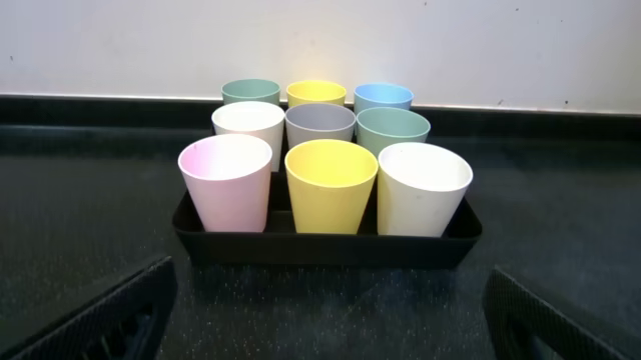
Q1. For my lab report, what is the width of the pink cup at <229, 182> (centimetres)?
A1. 6.6 centimetres.

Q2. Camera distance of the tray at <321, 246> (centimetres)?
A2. 26.5 centimetres.

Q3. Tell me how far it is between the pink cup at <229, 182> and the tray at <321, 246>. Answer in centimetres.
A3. 8.9 centimetres.

